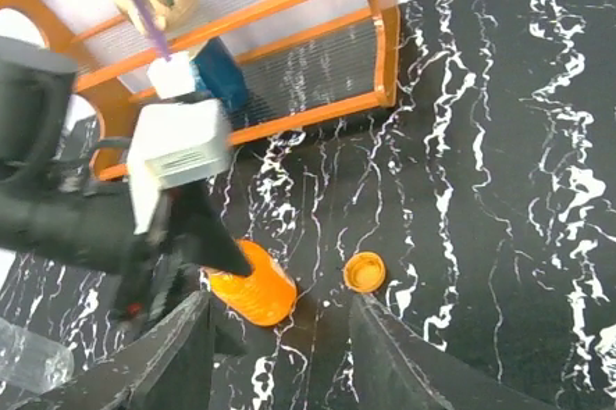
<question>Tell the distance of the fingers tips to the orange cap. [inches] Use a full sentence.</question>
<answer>The gap between the jaw tips and the orange cap is about 16.0 inches.</answer>
